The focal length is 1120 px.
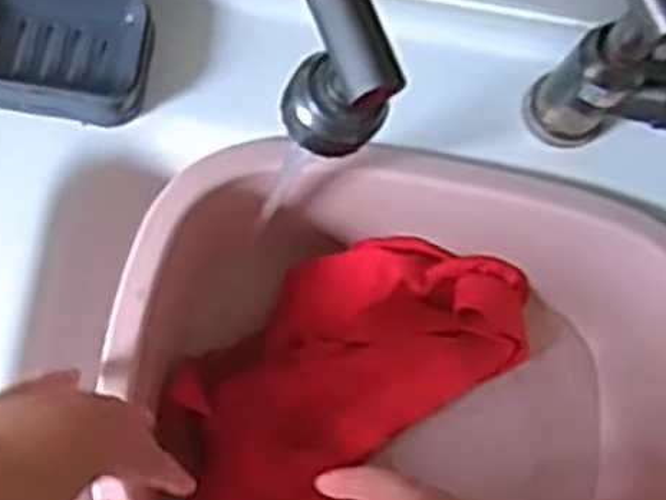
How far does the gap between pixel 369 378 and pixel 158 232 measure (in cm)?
18.8

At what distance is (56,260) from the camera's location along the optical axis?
2.167 feet

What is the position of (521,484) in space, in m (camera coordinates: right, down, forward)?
(0.120, 0.151, 0.754)

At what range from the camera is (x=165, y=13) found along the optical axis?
688 mm

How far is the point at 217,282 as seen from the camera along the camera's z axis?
2.452 ft

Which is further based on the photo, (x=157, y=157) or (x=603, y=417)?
(x=603, y=417)

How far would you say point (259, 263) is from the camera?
76.3cm

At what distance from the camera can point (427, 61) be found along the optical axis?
2.335ft

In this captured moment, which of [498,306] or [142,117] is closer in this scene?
[142,117]

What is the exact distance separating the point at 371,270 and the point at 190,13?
20.4cm

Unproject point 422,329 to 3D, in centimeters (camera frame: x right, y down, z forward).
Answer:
(5.8, 5.2, 75.9)

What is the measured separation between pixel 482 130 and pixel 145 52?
0.213 metres

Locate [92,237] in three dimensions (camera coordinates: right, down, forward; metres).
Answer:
(-0.147, -0.007, 0.676)

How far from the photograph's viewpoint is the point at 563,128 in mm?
700

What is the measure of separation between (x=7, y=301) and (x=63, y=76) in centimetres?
14.6

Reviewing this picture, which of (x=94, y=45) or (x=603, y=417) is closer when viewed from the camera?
(x=94, y=45)

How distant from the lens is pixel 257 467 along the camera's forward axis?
0.713m

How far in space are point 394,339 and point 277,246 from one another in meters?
0.099

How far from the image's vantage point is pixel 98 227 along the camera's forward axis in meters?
0.676

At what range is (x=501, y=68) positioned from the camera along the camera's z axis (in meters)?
0.720

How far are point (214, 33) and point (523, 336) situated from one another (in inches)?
11.41
